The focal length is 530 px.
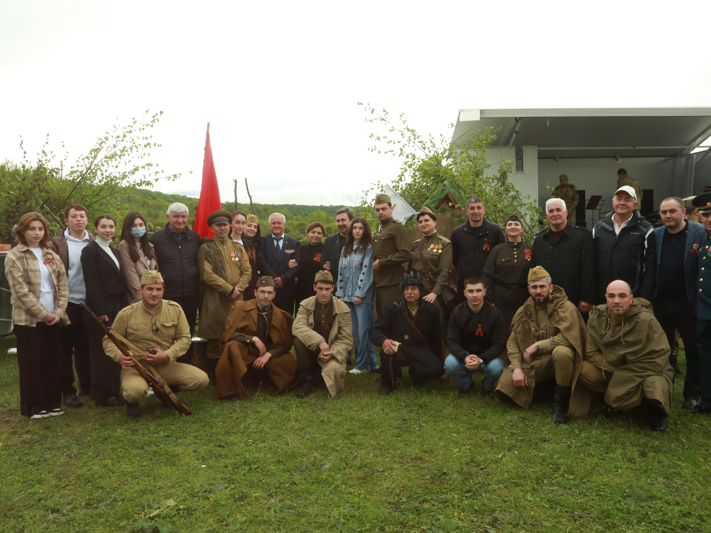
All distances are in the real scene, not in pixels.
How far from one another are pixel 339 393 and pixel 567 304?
7.77 ft

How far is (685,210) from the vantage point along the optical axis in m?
5.07

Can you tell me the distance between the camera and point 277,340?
5595 millimetres

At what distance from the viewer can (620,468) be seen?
11.1 feet

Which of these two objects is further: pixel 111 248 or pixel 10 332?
pixel 10 332

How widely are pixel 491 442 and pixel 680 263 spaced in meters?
2.32

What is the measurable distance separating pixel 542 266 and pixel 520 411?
1452 mm

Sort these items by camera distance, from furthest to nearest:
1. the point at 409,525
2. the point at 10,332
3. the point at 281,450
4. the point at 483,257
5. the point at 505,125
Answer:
the point at 505,125, the point at 10,332, the point at 483,257, the point at 281,450, the point at 409,525

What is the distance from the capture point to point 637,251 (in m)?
4.75

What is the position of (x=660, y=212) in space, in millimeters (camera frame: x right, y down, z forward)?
(2742, -487, 4647)

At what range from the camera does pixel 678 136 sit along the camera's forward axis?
1516 centimetres

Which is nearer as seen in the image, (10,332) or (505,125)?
(10,332)

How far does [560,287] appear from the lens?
4849 mm

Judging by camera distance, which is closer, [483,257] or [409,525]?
[409,525]

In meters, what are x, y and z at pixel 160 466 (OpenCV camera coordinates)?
(-1.35, 1.40, 3.71)

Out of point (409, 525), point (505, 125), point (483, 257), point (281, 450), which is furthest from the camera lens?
point (505, 125)

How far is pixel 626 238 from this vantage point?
480cm

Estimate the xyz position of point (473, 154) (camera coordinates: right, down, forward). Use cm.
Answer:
(302, -285, 1335)

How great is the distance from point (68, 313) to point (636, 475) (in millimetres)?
5022

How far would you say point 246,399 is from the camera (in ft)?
17.3

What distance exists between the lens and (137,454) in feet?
12.9

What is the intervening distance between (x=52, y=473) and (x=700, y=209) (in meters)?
5.26

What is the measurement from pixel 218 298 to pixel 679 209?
460cm
